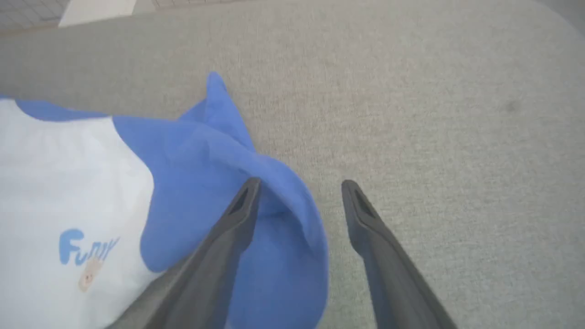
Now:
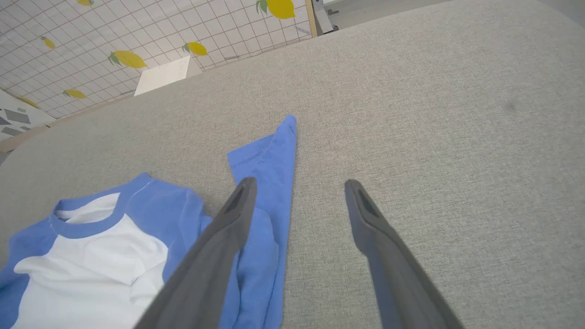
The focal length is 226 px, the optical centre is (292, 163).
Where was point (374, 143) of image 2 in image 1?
[392, 166]
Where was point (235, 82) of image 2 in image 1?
[201, 35]
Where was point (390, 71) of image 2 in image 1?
[414, 67]
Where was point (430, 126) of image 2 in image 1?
[459, 153]
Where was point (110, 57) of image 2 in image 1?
out of view
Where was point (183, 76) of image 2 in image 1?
[129, 10]
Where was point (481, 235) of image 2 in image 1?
[503, 303]
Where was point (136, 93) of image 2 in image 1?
[61, 23]
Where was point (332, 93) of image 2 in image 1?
[340, 83]
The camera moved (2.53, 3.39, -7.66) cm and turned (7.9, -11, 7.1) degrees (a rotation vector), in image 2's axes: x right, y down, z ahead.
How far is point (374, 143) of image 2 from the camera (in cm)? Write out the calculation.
Same point in image 1: (392, 166)
Lens distortion: small
Corrected for the turn = (392, 166) rotated by (-7.9, 11, -7.1) degrees = (452, 183)
Shift in x = 452 − 374 = 78 px
Pixels from centre = 452 − 292 = 160 px
Depth = (focal length × move right − pixels from centre × move ahead) / shift = (226 × 2.53 − 160 × (-7.66)) / 78 = (571.78 − (-1225.6)) / 78 = 1797.38 / 78 = 23.0 cm
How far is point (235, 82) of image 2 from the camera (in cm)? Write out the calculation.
Same point in image 1: (201, 35)
Lens distortion: small
Corrected for the turn = (201, 35) rotated by (-7.9, 11, -7.1) degrees = (241, 87)
Shift in x = 241 − 235 = 6 px, too small to triangulate
Depth by eye ≈ 34.5 cm
